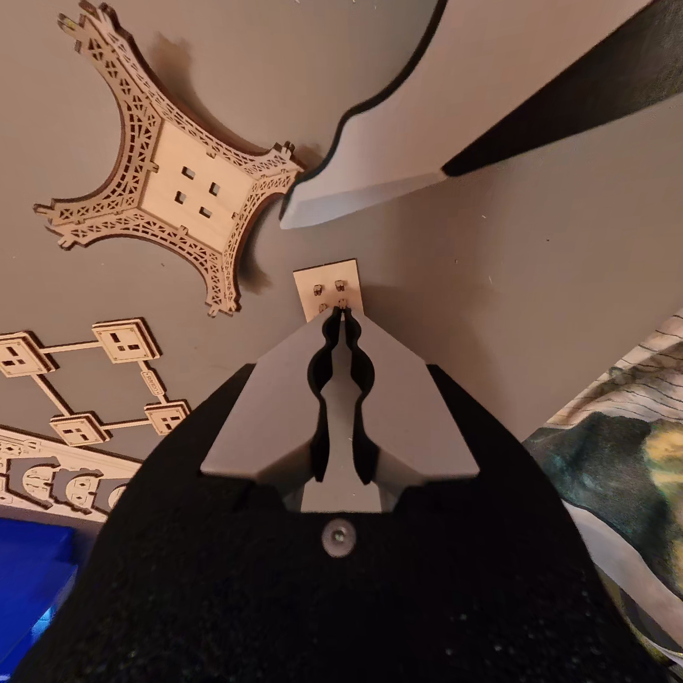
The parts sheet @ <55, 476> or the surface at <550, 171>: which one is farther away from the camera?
the parts sheet @ <55, 476>

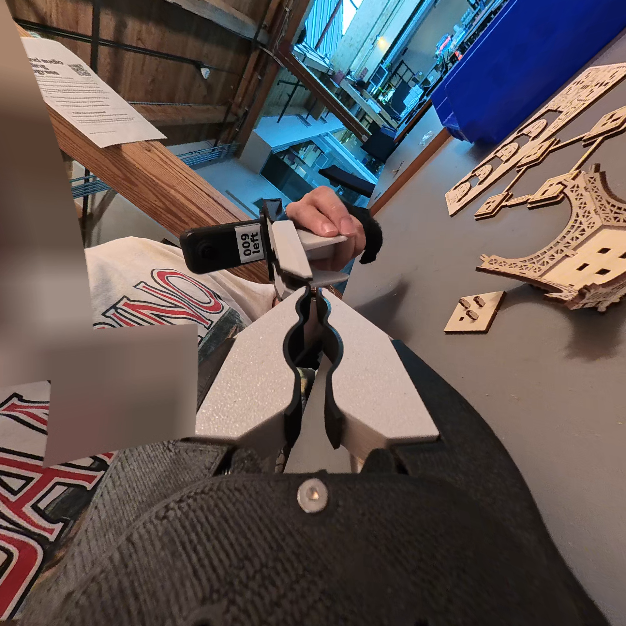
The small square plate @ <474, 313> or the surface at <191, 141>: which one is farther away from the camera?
the surface at <191, 141>

